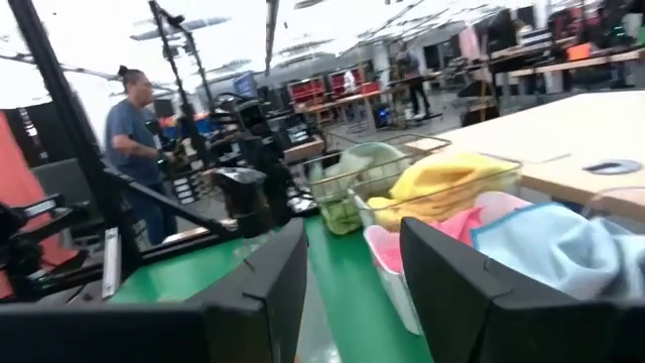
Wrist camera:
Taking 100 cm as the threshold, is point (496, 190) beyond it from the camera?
No
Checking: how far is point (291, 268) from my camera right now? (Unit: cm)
7.7 cm
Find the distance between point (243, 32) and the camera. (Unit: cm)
477.8 cm
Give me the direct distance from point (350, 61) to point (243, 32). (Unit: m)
1.648 m
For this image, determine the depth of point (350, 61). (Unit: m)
5.086 m
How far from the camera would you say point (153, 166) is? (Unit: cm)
217.3 cm
